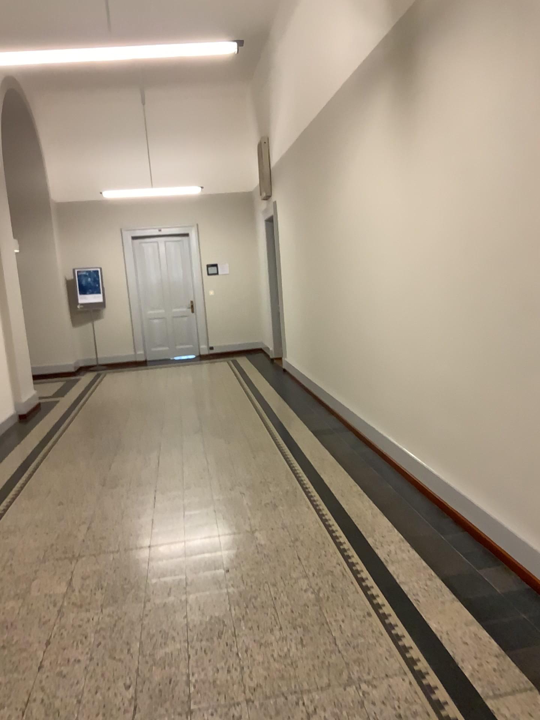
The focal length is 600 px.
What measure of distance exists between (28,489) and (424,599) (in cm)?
312

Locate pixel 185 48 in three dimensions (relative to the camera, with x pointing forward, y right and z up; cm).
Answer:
(355, -49, 179)

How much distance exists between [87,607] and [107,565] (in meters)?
0.41

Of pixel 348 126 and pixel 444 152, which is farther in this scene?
pixel 348 126

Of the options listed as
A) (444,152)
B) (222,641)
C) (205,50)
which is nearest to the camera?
(222,641)

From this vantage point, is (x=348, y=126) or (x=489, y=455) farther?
(x=348, y=126)

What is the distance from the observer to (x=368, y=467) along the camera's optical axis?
4598 mm

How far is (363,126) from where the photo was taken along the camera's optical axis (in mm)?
4566

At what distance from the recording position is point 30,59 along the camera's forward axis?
11.1 ft

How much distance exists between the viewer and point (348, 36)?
458 cm

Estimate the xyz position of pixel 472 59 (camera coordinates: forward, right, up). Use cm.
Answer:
(289, 98, 141)

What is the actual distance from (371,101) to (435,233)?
1442mm

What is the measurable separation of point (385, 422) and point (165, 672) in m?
2.78

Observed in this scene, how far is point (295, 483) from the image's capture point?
429 centimetres

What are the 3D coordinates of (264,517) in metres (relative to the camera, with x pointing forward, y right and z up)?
(3.75, -0.03, -1.03)

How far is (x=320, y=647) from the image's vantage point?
2436 millimetres

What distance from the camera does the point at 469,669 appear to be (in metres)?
2.23

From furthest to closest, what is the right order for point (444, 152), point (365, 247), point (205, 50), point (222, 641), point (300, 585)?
1. point (365, 247)
2. point (205, 50)
3. point (444, 152)
4. point (300, 585)
5. point (222, 641)

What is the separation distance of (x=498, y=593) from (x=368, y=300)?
103 inches

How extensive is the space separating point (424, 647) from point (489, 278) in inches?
66.3

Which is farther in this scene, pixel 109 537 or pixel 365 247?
pixel 365 247

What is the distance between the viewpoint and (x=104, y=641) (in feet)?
8.45

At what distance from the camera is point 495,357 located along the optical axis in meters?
2.96
